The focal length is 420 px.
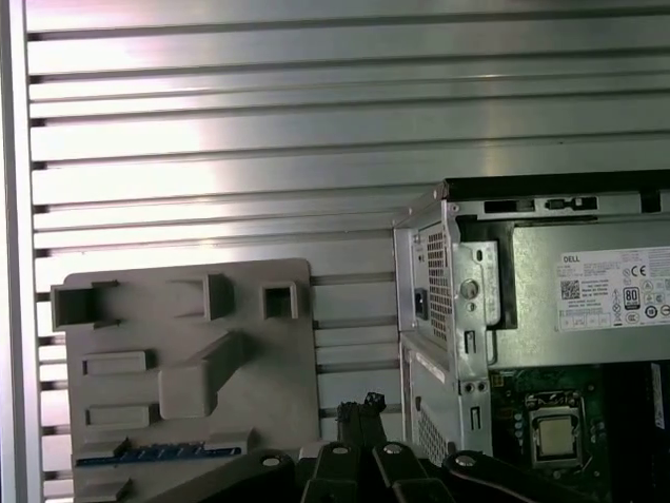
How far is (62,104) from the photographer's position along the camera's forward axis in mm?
379

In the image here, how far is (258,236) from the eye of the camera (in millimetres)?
377

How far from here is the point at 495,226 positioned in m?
0.216

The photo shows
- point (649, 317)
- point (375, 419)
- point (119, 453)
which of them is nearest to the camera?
point (375, 419)

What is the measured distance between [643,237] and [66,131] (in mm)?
451

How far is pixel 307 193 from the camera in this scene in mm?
379

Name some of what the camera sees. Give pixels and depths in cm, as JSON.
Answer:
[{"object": "label", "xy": [613, 289], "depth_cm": 22.6}]

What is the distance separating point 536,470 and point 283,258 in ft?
0.948

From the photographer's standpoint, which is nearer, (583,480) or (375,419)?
(375,419)

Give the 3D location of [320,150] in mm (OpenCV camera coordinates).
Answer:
(-13, -92, 382)

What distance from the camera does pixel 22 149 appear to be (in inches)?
14.74

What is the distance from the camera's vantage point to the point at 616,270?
22.6cm

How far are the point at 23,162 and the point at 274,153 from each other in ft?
0.747

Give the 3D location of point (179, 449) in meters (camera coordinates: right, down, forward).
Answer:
(-0.132, 0.168, 0.348)

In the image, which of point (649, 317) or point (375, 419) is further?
point (649, 317)

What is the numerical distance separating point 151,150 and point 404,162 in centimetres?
23.0

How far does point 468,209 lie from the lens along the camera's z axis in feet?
0.707

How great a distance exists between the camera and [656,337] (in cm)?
22.6
